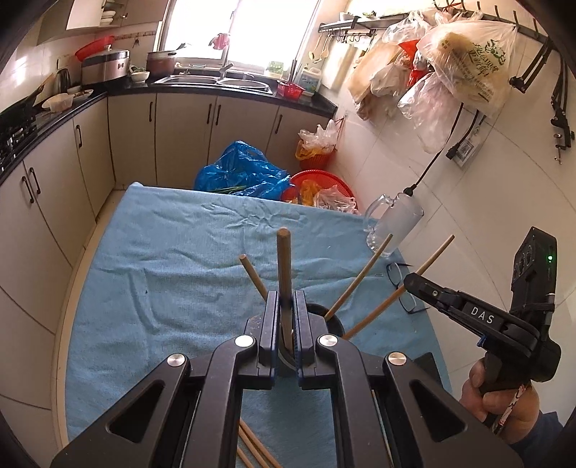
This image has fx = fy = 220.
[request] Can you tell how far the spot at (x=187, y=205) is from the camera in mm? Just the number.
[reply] 437
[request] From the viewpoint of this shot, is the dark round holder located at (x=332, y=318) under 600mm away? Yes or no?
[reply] yes
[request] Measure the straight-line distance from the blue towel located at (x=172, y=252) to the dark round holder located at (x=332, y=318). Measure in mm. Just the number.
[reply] 284
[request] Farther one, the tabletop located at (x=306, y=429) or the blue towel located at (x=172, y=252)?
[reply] blue towel
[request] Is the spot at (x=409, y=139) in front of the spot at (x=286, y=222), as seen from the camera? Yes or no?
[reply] no
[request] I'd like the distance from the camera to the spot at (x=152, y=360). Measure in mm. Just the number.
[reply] 227
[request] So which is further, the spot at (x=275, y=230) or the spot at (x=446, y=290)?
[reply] spot at (x=275, y=230)
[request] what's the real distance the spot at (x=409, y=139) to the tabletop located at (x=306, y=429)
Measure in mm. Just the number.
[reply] 878
